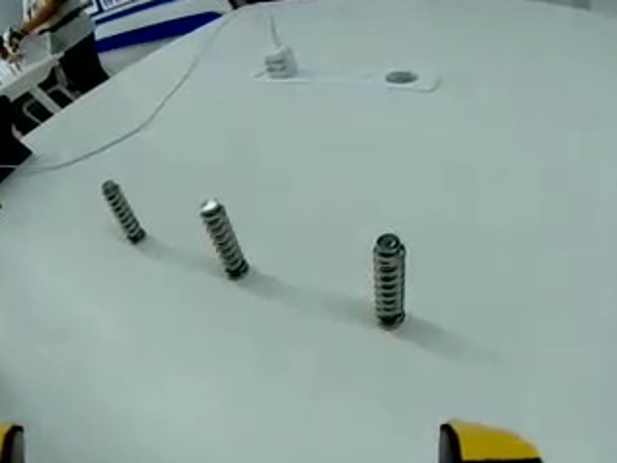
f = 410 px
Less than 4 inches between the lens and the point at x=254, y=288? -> Nope.
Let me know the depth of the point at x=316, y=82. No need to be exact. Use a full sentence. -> The range from the camera to the point at x=316, y=82 is 20 inches.
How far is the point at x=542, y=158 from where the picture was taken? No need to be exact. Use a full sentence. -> The point at x=542, y=158 is at a depth of 12 inches.
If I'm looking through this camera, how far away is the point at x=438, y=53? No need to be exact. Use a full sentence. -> Seen from the camera, the point at x=438, y=53 lies at a depth of 20 inches.
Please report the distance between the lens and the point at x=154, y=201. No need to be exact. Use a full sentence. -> From where the picture was taken, the point at x=154, y=201 is about 14 inches away.
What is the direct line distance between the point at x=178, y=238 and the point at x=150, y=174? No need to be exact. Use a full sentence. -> The point at x=150, y=174 lies at a distance from the point at x=178, y=238 of about 5 inches.
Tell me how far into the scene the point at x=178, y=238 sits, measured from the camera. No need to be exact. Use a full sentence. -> The scene depth at the point at x=178, y=238 is 12 inches.
